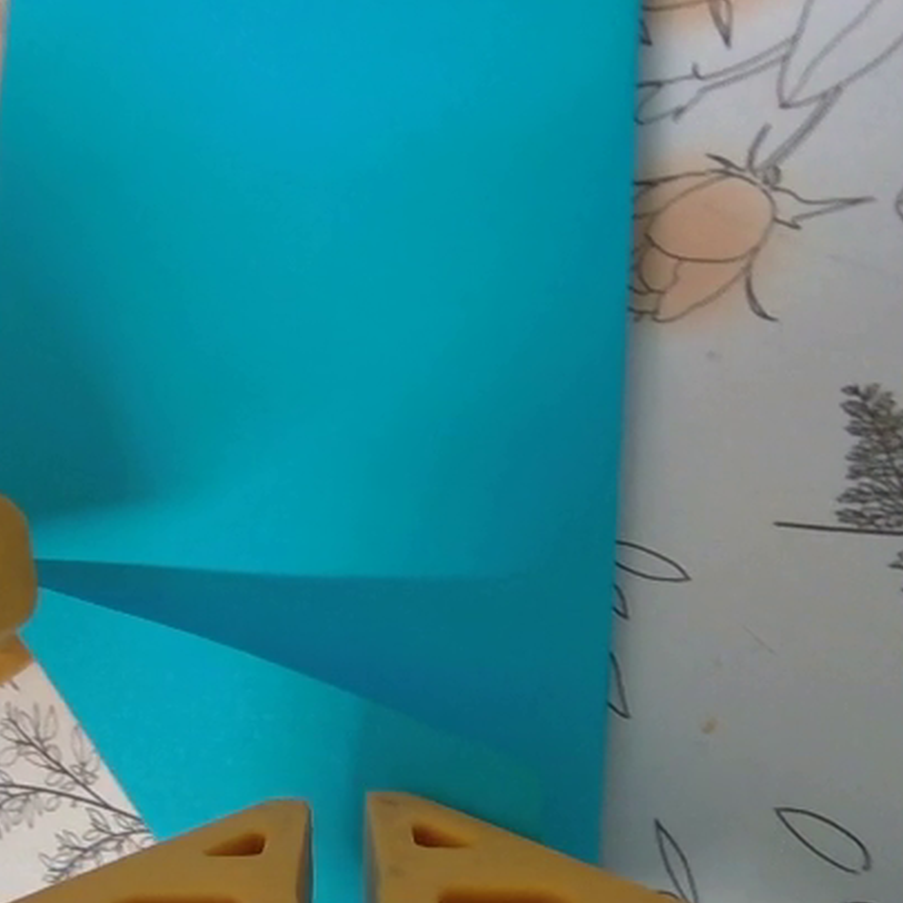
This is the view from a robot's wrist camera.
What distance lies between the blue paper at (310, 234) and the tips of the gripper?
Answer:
0.080 m
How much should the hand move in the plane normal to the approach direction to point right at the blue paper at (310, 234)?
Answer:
0.004 m to the left, 0.054 m up
